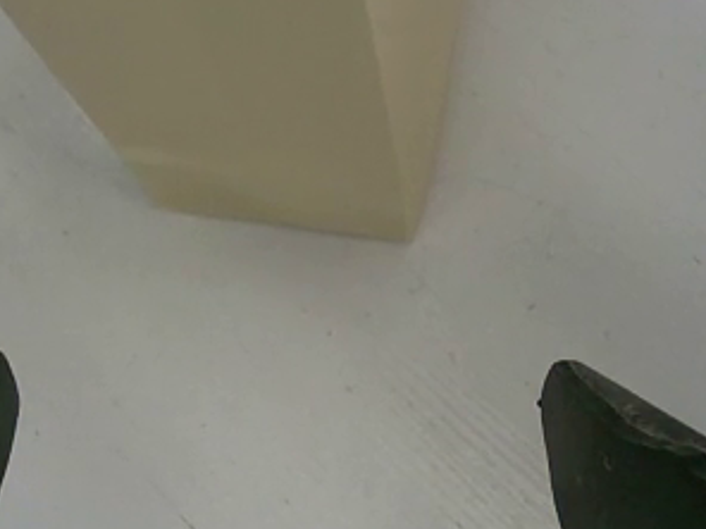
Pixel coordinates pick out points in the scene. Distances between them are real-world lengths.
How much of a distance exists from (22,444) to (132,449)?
0.150 feet

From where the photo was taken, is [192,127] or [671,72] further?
[671,72]

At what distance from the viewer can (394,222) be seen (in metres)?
0.369

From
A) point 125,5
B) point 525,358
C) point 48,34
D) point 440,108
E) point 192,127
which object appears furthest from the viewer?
point 440,108

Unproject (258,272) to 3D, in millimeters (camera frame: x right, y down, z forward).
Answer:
(-39, 4, 388)

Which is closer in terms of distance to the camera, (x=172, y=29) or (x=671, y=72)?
(x=172, y=29)

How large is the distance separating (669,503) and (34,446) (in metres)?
0.318

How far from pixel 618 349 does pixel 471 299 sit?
0.198ft

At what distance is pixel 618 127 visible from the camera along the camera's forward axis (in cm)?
39.9

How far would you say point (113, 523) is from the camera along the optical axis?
0.358 meters

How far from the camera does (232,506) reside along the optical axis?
0.358 metres

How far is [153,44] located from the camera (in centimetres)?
28.0

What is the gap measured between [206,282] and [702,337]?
7.84 inches

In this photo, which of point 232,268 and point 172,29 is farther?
point 232,268

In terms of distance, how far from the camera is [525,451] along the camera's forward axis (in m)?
0.358

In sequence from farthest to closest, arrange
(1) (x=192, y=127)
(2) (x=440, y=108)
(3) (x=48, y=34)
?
(2) (x=440, y=108) → (1) (x=192, y=127) → (3) (x=48, y=34)

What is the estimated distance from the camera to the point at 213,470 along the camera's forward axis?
0.362 metres

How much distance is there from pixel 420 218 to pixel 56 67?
16.0 centimetres

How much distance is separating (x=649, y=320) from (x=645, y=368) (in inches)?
0.76

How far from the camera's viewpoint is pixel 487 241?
386mm

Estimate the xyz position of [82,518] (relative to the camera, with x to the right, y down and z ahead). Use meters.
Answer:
(-0.106, 0.099, 0.359)

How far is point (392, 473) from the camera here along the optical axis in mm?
358

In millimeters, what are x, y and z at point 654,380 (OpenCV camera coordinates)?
(116, 45, 364)
